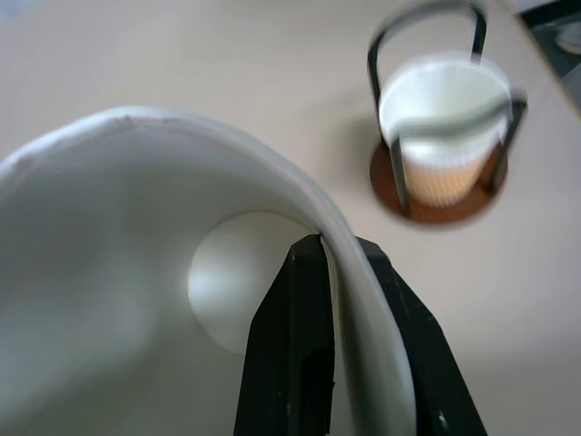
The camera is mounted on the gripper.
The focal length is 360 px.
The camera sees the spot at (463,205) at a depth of 254 millimetres.
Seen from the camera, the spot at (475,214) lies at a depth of 250 millimetres.
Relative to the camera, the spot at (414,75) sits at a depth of 228 millimetres.
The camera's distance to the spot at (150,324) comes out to 115 millimetres.
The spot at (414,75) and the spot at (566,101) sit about 135 millimetres from each other.
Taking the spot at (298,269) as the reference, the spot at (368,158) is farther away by 225 millimetres.
